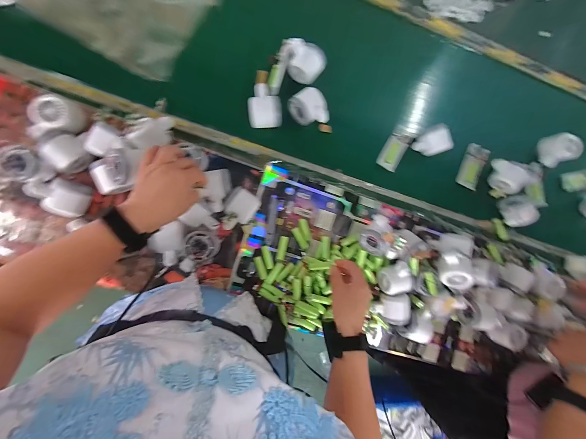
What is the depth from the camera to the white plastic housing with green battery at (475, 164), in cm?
61.1
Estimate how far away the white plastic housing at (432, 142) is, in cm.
57.6
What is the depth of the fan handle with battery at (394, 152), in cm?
58.5
